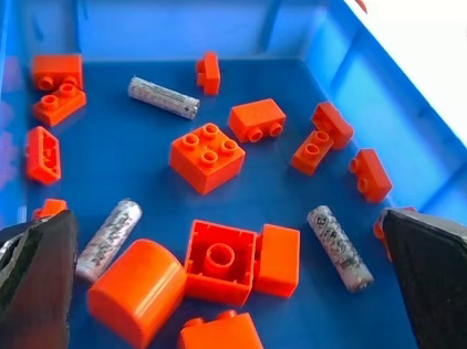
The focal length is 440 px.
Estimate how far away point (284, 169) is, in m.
0.263
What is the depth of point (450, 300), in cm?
7.4
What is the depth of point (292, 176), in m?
0.260
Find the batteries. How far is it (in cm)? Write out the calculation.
Location: (163, 97)
Endpoints: (129, 85), (197, 111)
Size in the image = √((197 - 129)² + (111 - 85)²) = 73 px
Real size ≈ 4.7 cm
Distance from the camera = focal length · real size / size in the image = 440 · 4.7 / 73 = 28.3 cm
